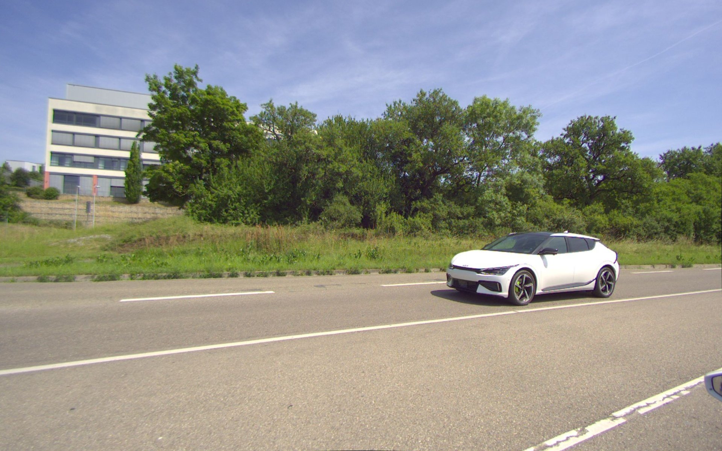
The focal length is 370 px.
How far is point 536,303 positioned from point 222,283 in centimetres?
745

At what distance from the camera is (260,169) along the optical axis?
25.2 m

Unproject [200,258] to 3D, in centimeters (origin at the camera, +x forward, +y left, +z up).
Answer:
(1274, 562, -101)

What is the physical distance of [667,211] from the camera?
103 feet

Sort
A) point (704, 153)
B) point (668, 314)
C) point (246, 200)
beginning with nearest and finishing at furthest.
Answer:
point (668, 314) < point (246, 200) < point (704, 153)

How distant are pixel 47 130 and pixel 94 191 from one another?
1353 centimetres

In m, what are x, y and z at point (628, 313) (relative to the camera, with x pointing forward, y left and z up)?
(6.96, -4.98, -1.53)

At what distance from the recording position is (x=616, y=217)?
2997cm

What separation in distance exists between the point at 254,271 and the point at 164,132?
20.1 meters

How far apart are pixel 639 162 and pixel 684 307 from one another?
30.1 meters

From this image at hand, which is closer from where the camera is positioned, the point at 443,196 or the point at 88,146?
the point at 443,196

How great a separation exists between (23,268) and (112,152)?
7837 cm

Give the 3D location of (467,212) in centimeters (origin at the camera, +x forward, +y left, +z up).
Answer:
(2669, -747, 106)

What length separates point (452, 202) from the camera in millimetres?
26400

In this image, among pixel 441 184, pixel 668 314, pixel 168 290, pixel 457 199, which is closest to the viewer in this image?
pixel 668 314

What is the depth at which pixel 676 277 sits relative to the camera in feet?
42.6

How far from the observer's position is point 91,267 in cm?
1051

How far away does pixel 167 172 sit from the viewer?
92.8ft

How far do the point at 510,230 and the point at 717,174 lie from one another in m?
27.2

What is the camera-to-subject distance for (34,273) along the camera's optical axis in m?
10.1

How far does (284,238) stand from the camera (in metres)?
15.2
